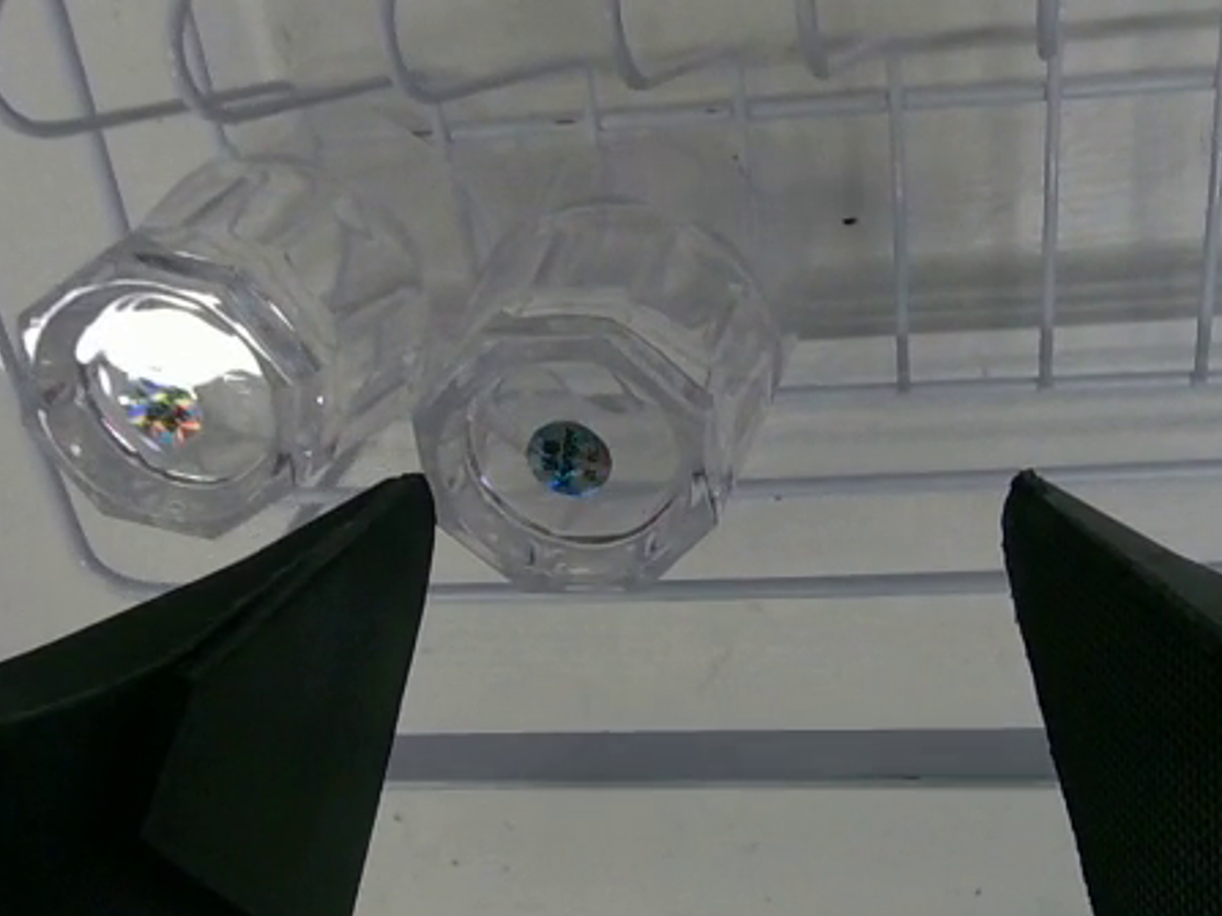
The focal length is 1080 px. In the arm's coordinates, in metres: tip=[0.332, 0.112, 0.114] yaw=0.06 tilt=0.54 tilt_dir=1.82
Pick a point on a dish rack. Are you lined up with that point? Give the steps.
Dish rack: at (865, 77)
Where the gripper would land: (764, 262)
Offset right in the image ≈ 0.021 m
Offset up in the image ≈ 0.042 m
Image right, in the arm's axes = (cos(yaw), sin(yaw)) = (cos(0.06), sin(0.06)) = (0.998, 0.060)
Image up, in the arm's axes = (-sin(yaw), cos(yaw)) = (-0.060, 0.998)
Move = offset right · image right + offset up · image up = 0.021 · (0.998, 0.060) + 0.042 · (-0.060, 0.998) = (0.018, 0.043) m
New position = tip + move = (0.332, 0.112) + (0.018, 0.043) = (0.350, 0.155) m
Distance to move = √(0.018² + 0.043²) = 0.047 m
Lined up (within 0.02 m)? 0.047 ≥ 0.02, so no
